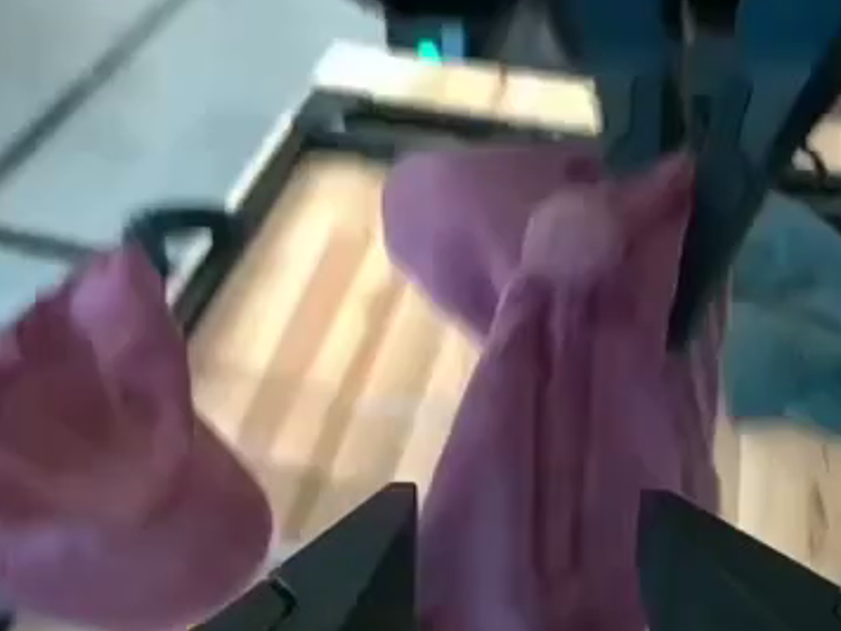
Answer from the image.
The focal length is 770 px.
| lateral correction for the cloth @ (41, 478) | Left |
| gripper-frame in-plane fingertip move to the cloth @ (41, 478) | Left: 22.2 cm; down: 10.9 cm |
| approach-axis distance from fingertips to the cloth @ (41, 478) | 23.5 cm |
